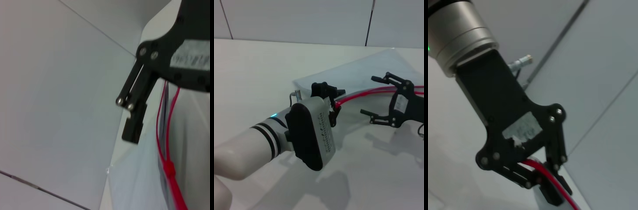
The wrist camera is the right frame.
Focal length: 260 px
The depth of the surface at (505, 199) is 292 mm.
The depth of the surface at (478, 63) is 190 mm.
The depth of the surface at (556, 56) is 678 mm.
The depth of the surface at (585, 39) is 611 mm.
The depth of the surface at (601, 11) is 599 mm.
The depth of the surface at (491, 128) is 184 mm.
